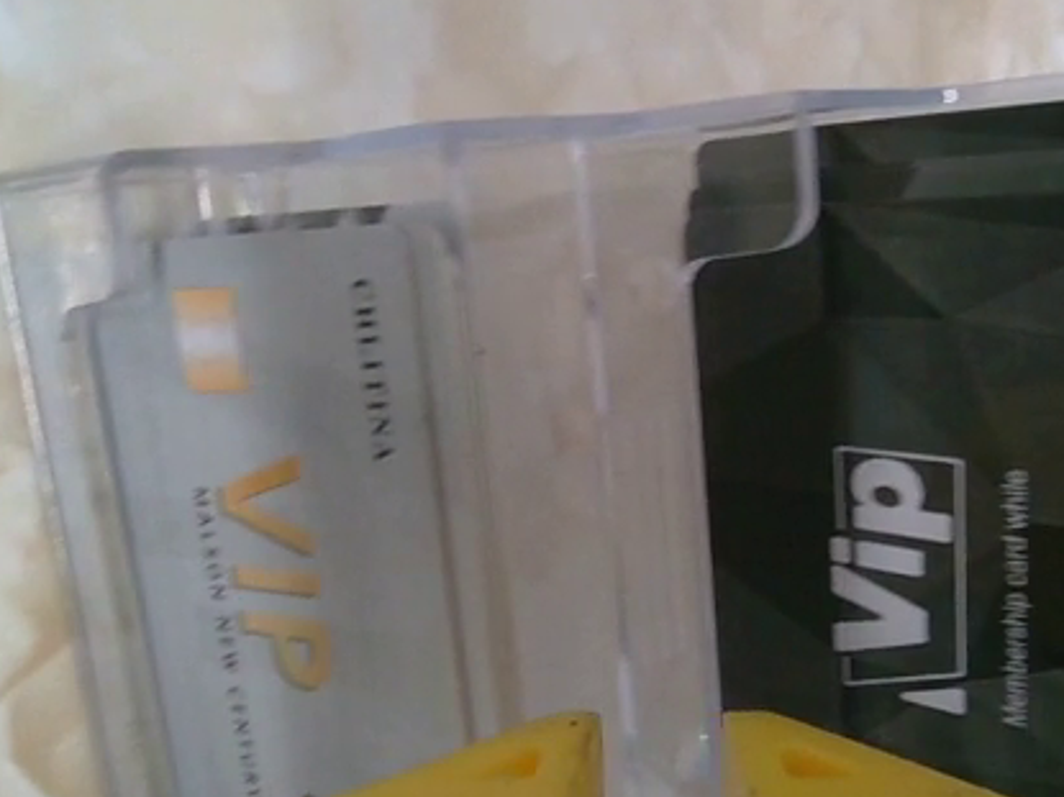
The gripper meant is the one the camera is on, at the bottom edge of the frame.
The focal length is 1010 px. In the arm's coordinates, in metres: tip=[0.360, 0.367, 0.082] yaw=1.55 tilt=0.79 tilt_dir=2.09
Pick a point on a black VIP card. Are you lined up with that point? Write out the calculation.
Black VIP card: pixel (944, 495)
Going straight down, the gripper lands at: (540, 696)
Offset right in the picture ≈ 0.033 m
Offset up in the picture ≈ 0.023 m
Picture right, in the arm's axes = (cos(yaw), sin(yaw)) = (cos(1.55), sin(1.55)) = (0.021, 1.000)
Picture up, in the arm's axes = (-sin(yaw), cos(yaw)) = (-1.000, 0.021)
Move = offset right × picture right + offset up × picture up = 0.033 × (0.021, 1.000) + 0.023 × (-1.000, 0.021) = (-0.022, 0.033) m
New position = tip + move = (0.360, 0.367) + (-0.022, 0.033) = (0.338, 0.400) m
Length of the move = √((-0.022)² + 0.033²) = 0.040 m
Lined up (within 0.02 m)? 0.040 ≥ 0.02, so no
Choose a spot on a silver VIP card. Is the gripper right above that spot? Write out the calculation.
Silver VIP card: pixel (262, 526)
Going straight down, the gripper lands at: (540, 696)
Offset right in the picture ≈ -0.022 m
Offset up in the picture ≈ 0.020 m
Picture right, in the arm's axes = (cos(yaw), sin(yaw)) = (cos(1.55), sin(1.55)) = (0.021, 1.000)
Picture up, in the arm's axes = (-sin(yaw), cos(yaw)) = (-1.000, 0.021)
Move = offset right × picture right + offset up × picture up = -0.022 × (0.021, 1.000) + 0.020 × (-1.000, 0.021) = (-0.020, -0.022) m
New position = tip + move = (0.360, 0.367) + (-0.020, -0.022) = (0.340, 0.345) m
Length of the move = √((-0.020)² + (-0.022)²) = 0.030 m
Lined up (within 0.02 m)? 0.030 ≥ 0.02, so no
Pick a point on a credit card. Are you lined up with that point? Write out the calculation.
Credit card: pixel (890, 626)
Going straight down, the gripper lands at: (540, 696)
Offset right in the picture ≈ 0.033 m
Offset up in the picture ≈ 0.007 m
Picture right, in the arm's axes = (cos(yaw), sin(yaw)) = (cos(1.55), sin(1.55)) = (0.021, 1.000)
Picture up, in the arm's axes = (-sin(yaw), cos(yaw)) = (-1.000, 0.021)
Move = offset right × picture right + offset up × picture up = 0.033 × (0.021, 1.000) + 0.007 × (-1.000, 0.021) = (-0.006, 0.033) m
New position = tip + move = (0.360, 0.367) + (-0.006, 0.033) = (0.354, 0.400) m
Length of the move = √((-0.006)² + 0.033²) = 0.034 m
Lined up (within 0.02 m)? 0.034 ≥ 0.02, so no
